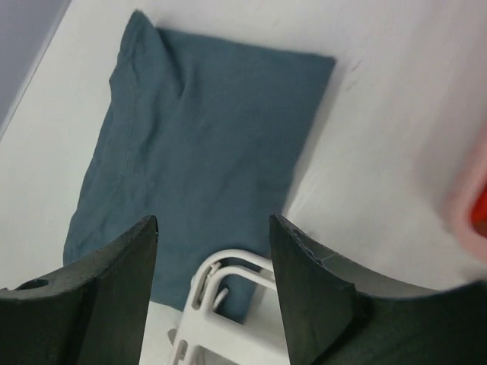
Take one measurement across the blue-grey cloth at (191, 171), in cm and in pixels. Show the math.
Real size ≈ 23.8 cm
Opposite edges: (152, 298), (231, 42)
Size in pixels = √((231 - 152)² + (298 - 42)²) = 268 px
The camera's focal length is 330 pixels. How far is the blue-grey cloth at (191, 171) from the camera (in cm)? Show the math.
Distance from the camera = focal length · real size / size in pixels = 330 · 23.8 / 268 = 29.3 cm
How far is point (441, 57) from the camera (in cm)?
23.5
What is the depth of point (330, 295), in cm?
7.0
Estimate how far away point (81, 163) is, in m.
0.36
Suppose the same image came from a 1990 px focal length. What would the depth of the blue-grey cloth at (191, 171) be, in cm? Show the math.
Distance from the camera = focal length · real size / size in pixels = 1990 · 23.8 / 268 = 176.7 cm
